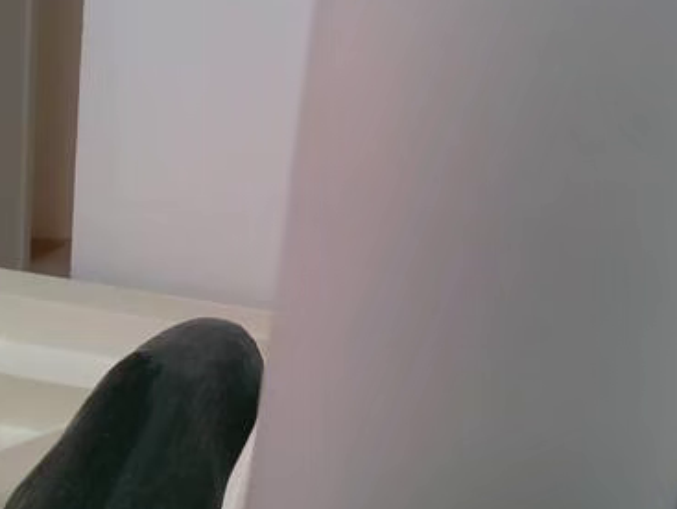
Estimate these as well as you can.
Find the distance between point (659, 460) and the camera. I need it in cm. ~6.2cm
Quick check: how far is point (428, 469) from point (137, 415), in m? ~0.026m
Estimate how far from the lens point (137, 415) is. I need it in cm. ~6.7cm
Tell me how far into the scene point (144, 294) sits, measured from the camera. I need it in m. ~0.535m
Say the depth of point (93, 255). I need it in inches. ~21.7in
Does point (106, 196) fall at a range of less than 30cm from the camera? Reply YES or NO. NO
